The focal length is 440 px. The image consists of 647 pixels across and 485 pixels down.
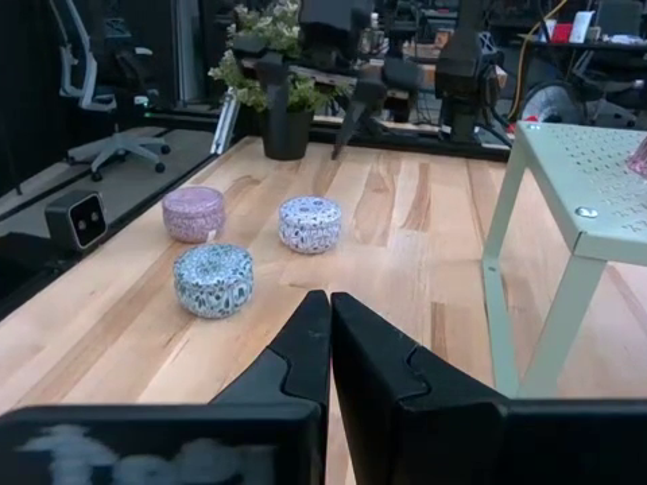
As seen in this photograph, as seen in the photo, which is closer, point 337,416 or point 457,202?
point 337,416

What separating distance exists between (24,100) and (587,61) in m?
4.17

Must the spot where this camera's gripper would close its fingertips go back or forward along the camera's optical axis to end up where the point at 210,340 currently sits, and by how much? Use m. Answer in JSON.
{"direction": "forward", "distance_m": 0.212}

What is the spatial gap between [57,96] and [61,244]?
3.19 meters

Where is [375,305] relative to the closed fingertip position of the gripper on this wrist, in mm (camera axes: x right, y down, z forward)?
(39, 34, 264)

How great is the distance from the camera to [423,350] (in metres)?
0.08

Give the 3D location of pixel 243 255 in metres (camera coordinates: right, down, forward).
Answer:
(-0.065, 0.010, 0.350)

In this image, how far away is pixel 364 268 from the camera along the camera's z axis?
1.383ft

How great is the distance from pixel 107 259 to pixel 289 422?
42.4 centimetres

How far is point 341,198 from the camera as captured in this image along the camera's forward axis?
56.1cm

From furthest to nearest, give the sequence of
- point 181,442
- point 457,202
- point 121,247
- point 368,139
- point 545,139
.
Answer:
point 368,139 > point 457,202 > point 121,247 > point 545,139 > point 181,442

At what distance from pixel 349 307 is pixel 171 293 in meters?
0.30

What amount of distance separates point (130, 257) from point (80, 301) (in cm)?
7.2

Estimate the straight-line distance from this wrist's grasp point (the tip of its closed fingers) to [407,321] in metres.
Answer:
0.26

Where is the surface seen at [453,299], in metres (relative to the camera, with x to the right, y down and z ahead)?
(0.111, 0.049, 0.386)

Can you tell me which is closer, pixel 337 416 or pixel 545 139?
pixel 337 416

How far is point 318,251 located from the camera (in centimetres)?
43.1

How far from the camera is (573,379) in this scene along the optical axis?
1.022ft

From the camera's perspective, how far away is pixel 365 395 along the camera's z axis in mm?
77

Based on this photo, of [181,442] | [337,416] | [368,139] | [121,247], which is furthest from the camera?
[368,139]

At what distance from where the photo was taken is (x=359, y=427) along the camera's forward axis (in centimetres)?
8.1

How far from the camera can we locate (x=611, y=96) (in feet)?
12.39

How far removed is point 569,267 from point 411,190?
0.40 meters

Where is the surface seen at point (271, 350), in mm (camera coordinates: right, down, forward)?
(-9, 18, 73)

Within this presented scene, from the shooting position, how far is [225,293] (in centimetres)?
32.9

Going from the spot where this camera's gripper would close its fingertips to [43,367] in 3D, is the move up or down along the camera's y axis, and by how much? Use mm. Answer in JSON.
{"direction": "down", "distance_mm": 66}

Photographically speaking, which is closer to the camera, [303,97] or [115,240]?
[115,240]
